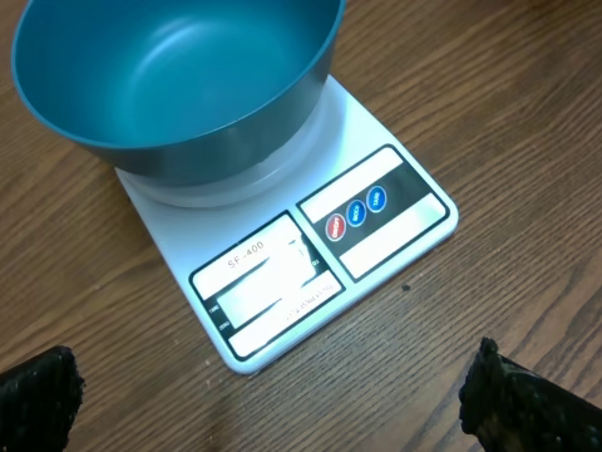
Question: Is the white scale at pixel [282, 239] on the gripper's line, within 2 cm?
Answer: No

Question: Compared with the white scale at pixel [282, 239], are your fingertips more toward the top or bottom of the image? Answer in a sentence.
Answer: The fingertips are closer to the bottom edge than the white scale at pixel [282, 239].

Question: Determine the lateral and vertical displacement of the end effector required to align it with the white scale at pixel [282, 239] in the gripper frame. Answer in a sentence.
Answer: Shift 0.2 cm to the right and 3.4 cm down.

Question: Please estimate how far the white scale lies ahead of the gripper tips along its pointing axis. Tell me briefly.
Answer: Still 13.2 cm.

